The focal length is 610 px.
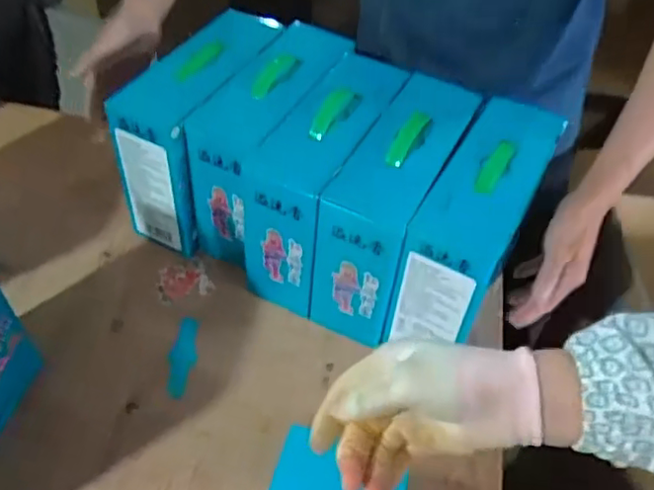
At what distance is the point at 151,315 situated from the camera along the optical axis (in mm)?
782

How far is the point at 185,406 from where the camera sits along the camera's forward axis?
712 millimetres

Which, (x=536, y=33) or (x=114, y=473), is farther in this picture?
(x=536, y=33)

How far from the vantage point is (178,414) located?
705 mm

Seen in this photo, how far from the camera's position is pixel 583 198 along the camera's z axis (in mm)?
685

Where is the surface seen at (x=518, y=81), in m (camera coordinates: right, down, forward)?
(0.282, -0.241, 0.901)

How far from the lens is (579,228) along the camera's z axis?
2.215 feet

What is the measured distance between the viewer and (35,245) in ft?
2.877

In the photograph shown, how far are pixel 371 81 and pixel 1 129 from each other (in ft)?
2.154

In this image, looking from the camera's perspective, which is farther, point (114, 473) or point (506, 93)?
point (506, 93)

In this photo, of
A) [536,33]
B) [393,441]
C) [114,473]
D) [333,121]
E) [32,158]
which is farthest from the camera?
[32,158]

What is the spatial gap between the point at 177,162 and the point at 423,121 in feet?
0.963

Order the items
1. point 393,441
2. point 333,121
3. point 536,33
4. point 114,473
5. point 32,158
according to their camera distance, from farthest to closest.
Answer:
point 32,158
point 536,33
point 333,121
point 114,473
point 393,441

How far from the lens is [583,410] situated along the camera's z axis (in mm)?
349

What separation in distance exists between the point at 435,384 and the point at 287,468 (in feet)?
0.484

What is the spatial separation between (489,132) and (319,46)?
268mm

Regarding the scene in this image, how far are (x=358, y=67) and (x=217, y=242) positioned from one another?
0.293m

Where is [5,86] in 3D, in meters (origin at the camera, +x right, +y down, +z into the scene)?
(-0.583, -0.288, 1.107)

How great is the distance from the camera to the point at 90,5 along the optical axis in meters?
2.447

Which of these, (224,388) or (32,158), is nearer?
(224,388)

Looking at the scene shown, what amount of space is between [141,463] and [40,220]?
415 millimetres

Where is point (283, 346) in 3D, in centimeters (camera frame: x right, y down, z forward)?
(-5.5, 12.7, 76.7)

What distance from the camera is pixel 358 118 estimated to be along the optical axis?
2.360 feet
